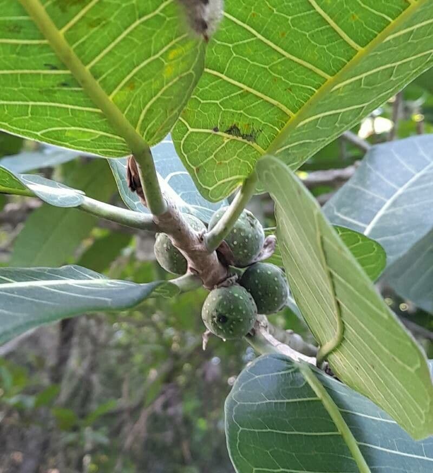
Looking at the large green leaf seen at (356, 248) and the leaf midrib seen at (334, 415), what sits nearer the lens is the leaf midrib.
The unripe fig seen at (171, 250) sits 274 millimetres from the camera.
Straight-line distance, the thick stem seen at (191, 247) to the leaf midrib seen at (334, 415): 69 millimetres.
